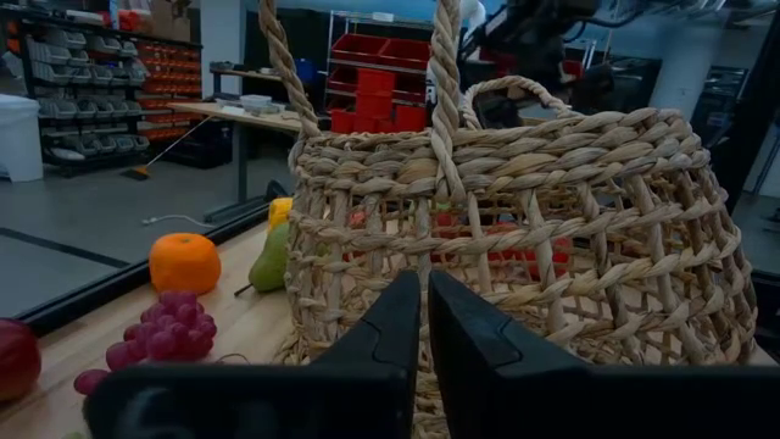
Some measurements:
1. Moving your eyes downward from the top of the picture, which do you hit first: the red apple at pixel (20, 354) or the basket handle at pixel (280, 56)? Answer in JSON.
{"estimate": "the basket handle"}
2. If the arm jogs its gripper a bit to the left in the camera image, does that move it toward or away from the basket handle at pixel (280, 56)? Answer in JSON.
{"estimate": "toward"}
3. Suppose something hits the red apple at pixel (20, 354) on the side opposite the basket handle at pixel (280, 56). Does the red apple at pixel (20, 354) move left or right in the image? Answer in JSON.
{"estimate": "right"}
4. If the items were numbered upward starting from the bottom of the picture, which of the basket handle at pixel (280, 56) or the red apple at pixel (20, 354) gets the smaller number? Answer in JSON.
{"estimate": "the red apple"}
5. To put the red apple at pixel (20, 354) at the image centre by sliding the object itself, should it move right or left? Answer in JSON.
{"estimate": "right"}
